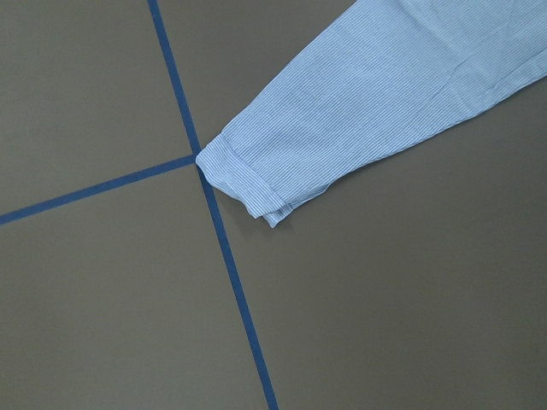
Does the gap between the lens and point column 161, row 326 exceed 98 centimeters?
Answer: no
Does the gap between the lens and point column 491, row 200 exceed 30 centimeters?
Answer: yes
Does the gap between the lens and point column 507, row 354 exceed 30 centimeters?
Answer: yes
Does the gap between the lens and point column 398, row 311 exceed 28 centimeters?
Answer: yes
